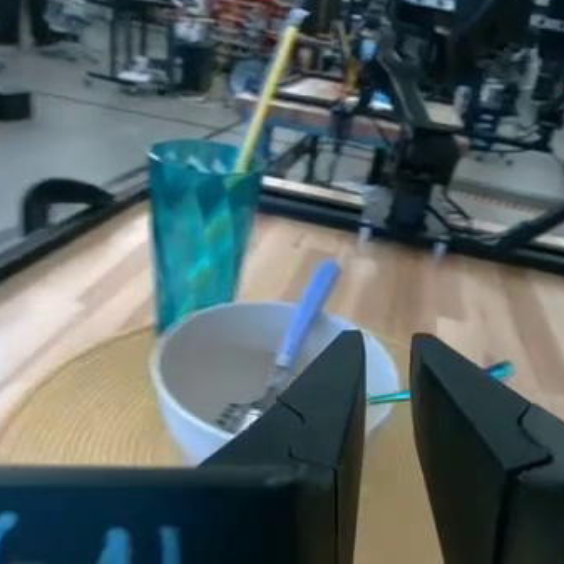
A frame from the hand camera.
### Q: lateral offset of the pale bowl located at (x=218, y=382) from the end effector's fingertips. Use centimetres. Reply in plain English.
Lining my fingers up with the pale bowl located at (x=218, y=382) takes a sideways move of 10.2 cm to the left.

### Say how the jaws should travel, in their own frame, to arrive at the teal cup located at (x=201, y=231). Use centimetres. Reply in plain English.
Using the gripper's own axes, the move from the fingertips to the teal cup located at (x=201, y=231) is 12.2 cm to the left, 5.9 cm down and 30.2 cm forward.

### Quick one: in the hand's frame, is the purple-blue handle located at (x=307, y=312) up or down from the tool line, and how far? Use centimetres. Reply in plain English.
The up/down offset of the purple-blue handle located at (x=307, y=312) from the tool axis, in the gripper's own frame, is 11.0 cm down.

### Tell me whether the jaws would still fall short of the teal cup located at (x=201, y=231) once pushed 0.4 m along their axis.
no

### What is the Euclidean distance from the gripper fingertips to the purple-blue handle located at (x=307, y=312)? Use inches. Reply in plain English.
The purple-blue handle located at (x=307, y=312) sits 11.5 in from the gripper's fingertips.

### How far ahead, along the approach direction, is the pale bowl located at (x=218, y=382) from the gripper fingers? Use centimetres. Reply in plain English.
The forward distance from the fingertips along the tool axis to the pale bowl located at (x=218, y=382) is 23.7 cm.

